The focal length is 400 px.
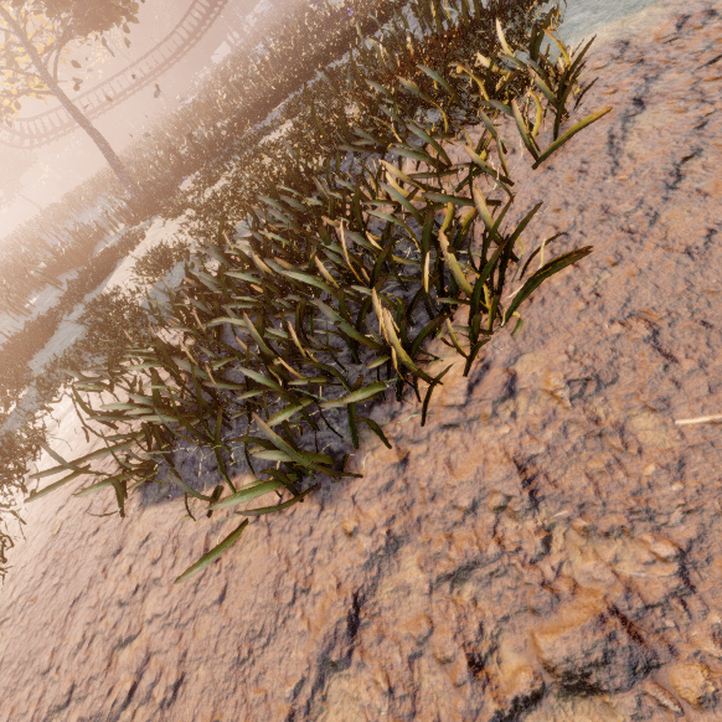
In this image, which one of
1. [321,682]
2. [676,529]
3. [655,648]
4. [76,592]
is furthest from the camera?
[76,592]

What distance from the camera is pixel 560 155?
12.8ft

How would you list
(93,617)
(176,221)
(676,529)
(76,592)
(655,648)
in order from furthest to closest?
(176,221) → (76,592) → (93,617) → (676,529) → (655,648)

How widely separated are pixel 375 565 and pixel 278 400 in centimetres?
182

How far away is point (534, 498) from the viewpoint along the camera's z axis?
214 cm

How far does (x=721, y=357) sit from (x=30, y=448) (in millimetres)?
8592

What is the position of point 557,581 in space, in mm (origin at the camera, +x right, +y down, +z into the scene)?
(903, 1010, 1874)

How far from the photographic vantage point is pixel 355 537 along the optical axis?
2.56 meters

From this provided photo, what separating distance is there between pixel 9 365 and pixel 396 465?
12.3 meters

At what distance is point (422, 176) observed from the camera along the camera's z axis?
4705mm

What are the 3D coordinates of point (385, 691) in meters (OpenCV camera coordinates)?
(0.12, 1.61, 1.98)

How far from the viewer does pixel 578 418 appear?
2.26m

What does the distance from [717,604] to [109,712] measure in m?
3.63

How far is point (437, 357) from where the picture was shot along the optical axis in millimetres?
3059

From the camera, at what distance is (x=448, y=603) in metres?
2.06

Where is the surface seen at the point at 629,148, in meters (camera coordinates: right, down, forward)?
(2.33, -1.85, 3.46)

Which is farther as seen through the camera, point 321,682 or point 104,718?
point 104,718

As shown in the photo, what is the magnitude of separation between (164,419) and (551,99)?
16.9ft

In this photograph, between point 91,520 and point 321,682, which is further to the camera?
point 91,520

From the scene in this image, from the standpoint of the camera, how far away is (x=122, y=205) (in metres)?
19.5

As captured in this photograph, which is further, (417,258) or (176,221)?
(176,221)

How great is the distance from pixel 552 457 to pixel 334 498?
57.5 inches

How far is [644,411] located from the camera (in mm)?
2097
